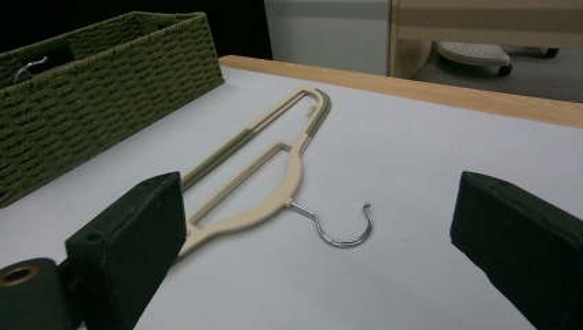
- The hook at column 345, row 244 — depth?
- Around 24.7 cm.
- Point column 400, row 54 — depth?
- Around 149.3 cm.
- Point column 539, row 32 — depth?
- Around 107.8 cm.
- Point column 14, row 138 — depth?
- Around 35.1 cm.
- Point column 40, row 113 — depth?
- Around 36.2 cm.
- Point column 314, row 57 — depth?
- Around 170.5 cm.
